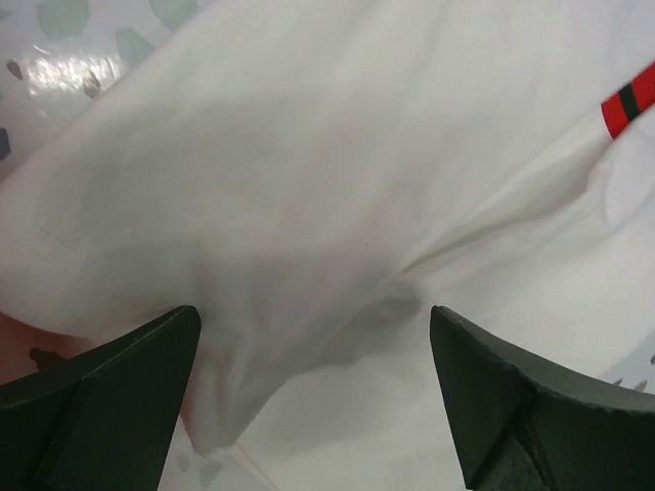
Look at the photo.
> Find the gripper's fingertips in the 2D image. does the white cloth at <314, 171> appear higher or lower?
higher
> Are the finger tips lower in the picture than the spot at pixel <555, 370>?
no
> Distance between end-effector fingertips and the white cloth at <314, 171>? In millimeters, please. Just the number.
52
